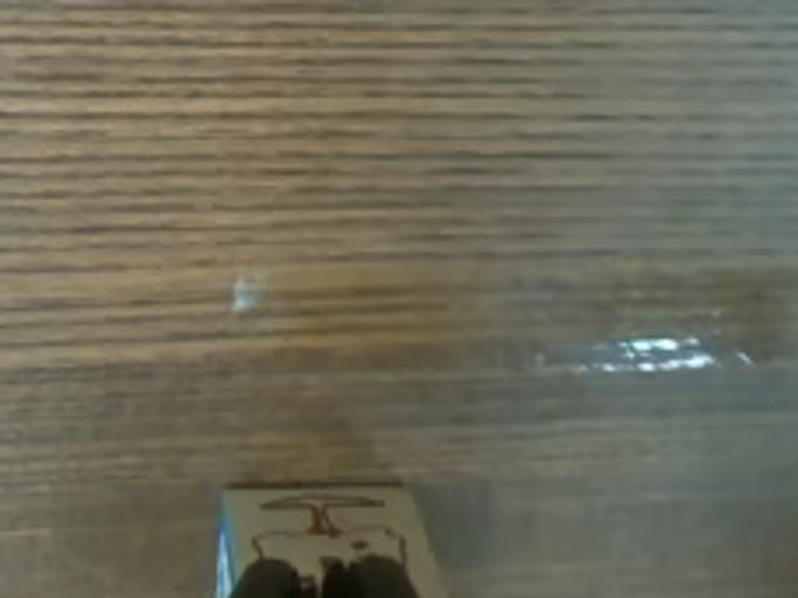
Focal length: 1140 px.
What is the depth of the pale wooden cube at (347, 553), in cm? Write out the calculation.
Physical span ≈ 3.4 cm
Edge pixels: (217, 536), (436, 566)
Apparent span = √((436 − 217)² + (566 − 536)²) = 221 px
Depth = focal length × physical span ÷ apparent span = 1140 × 3.4 ÷ 221 = 17.5 cm
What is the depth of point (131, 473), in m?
0.18
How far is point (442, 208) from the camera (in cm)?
16.4
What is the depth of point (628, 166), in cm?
16.6
